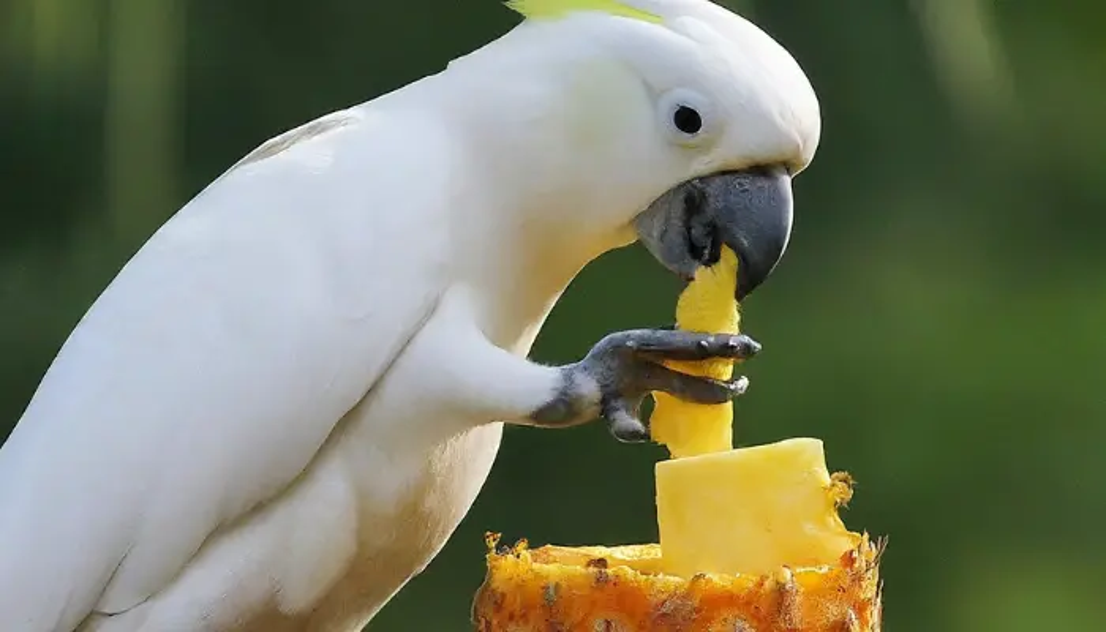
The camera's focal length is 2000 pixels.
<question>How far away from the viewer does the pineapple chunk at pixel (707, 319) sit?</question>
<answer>0.586 meters.</answer>
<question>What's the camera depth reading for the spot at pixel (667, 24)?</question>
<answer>0.593 meters.</answer>
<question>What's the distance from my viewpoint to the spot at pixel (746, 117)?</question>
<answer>0.577 meters.</answer>
